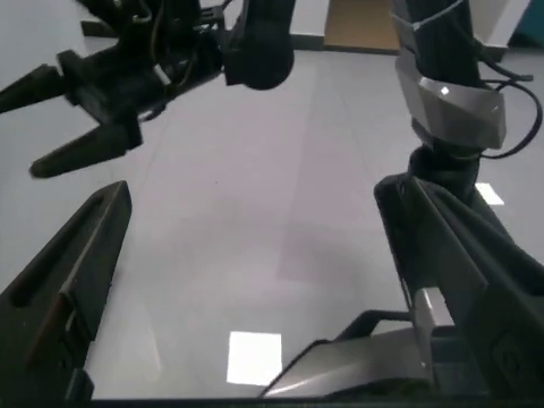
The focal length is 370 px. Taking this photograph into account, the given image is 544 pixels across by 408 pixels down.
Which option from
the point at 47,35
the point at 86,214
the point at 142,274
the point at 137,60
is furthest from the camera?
the point at 142,274

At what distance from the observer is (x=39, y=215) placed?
51.5 cm

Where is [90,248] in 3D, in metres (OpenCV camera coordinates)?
(-0.047, 0.011, 0.091)

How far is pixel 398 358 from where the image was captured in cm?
57.7

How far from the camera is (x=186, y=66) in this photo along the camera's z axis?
0.345 meters

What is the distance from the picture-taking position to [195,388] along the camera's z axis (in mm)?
727

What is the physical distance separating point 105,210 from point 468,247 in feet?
0.329

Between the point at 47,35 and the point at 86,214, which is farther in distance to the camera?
the point at 47,35

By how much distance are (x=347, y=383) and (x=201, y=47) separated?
488 mm

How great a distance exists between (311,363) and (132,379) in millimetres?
393

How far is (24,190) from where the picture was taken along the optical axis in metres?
0.475

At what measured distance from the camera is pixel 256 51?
0.361 meters

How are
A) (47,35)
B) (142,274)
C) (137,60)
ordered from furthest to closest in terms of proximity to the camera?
1. (142,274)
2. (47,35)
3. (137,60)

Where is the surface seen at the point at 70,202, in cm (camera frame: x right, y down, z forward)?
(-35.5, -0.4, 62.0)

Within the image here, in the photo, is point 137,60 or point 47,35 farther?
point 47,35

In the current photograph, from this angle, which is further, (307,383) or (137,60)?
(307,383)

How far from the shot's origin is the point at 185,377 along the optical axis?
739mm

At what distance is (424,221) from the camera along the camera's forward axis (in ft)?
0.390

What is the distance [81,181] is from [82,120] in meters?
0.112

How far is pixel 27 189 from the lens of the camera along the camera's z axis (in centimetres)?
48.4

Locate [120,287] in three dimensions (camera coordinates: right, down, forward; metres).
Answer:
(-0.364, 0.199, 0.853)

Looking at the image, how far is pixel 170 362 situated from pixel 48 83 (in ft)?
2.042

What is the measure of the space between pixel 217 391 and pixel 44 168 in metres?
0.610
